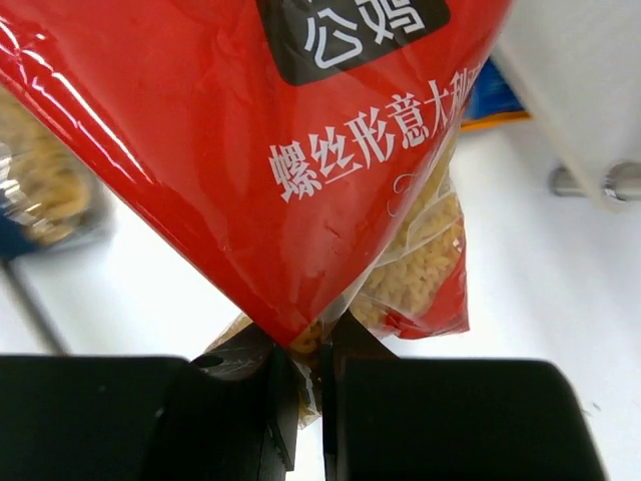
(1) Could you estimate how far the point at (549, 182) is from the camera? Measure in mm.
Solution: around 347 millimeters
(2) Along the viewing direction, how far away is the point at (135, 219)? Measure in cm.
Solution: around 33.0 centimeters
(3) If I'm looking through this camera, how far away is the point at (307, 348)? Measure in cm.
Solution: around 9.1 centimeters
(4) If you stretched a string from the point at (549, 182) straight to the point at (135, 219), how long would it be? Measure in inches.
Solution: around 14.2 inches
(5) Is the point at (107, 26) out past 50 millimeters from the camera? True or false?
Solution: true
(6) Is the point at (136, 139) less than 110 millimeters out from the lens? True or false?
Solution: true
